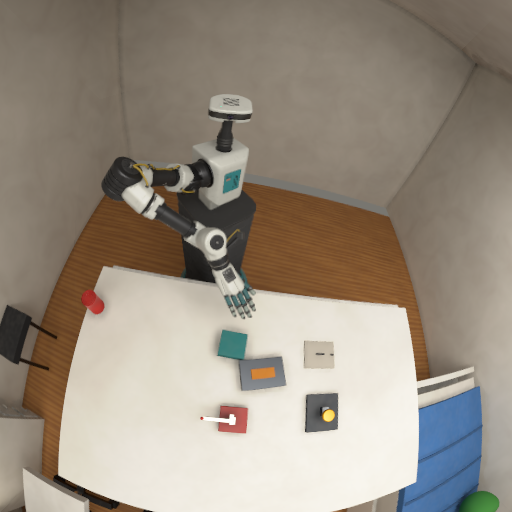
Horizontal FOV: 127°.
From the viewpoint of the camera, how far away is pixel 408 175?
2.711m

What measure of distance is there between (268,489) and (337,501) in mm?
318

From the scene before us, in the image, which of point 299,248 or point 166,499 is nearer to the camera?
point 166,499

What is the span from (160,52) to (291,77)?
1447 mm

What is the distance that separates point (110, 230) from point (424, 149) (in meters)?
4.009

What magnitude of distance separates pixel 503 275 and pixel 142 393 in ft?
8.786

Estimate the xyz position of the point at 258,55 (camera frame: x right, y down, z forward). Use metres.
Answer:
(0.025, -2.028, 1.723)

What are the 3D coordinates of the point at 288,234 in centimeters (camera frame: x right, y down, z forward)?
(35.9, -23.7, 252.9)

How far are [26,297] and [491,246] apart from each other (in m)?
4.156

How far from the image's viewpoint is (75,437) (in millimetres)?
491

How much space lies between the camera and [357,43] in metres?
1.460

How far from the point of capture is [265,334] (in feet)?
2.980

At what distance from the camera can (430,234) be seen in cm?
226.2

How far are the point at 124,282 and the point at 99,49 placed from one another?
238.2cm

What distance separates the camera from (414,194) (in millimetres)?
2596

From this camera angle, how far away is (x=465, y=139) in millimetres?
1611

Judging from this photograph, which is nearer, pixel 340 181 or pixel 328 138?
pixel 328 138

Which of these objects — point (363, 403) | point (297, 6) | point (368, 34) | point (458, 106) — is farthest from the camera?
point (458, 106)

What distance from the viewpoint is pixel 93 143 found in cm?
185.1

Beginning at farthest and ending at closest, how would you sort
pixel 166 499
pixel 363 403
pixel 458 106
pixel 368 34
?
pixel 458 106, pixel 368 34, pixel 363 403, pixel 166 499

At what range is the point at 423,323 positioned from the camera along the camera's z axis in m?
2.153

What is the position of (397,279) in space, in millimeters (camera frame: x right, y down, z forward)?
(1747, 290, 2481)

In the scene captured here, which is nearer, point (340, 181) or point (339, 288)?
point (339, 288)
